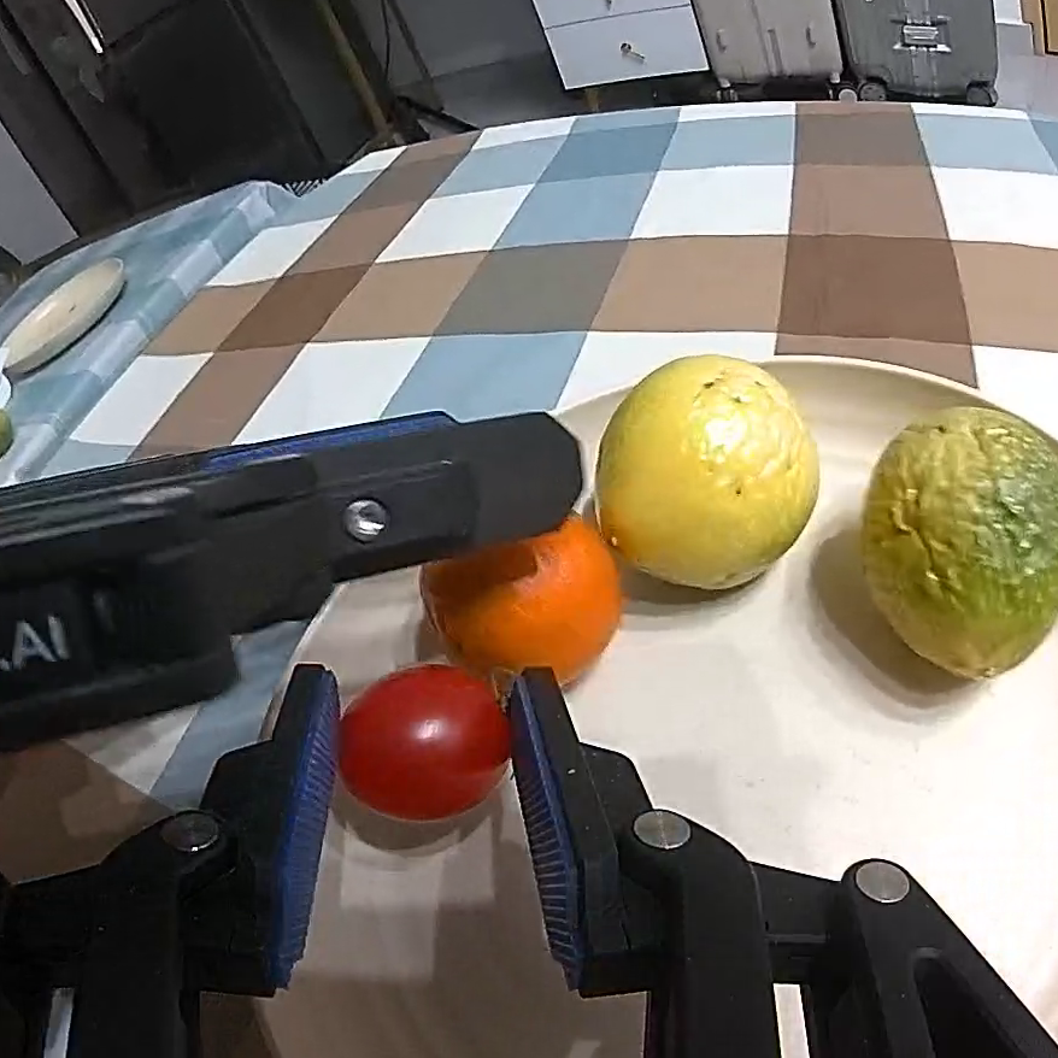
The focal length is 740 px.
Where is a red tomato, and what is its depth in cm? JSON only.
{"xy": [424, 741], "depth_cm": 11.6}
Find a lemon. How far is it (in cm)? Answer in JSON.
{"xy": [705, 464], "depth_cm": 13.2}
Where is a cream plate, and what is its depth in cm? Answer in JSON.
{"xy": [70, 311], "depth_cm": 78.6}
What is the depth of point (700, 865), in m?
0.069
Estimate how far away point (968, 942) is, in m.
0.051
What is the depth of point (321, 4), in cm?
168.6
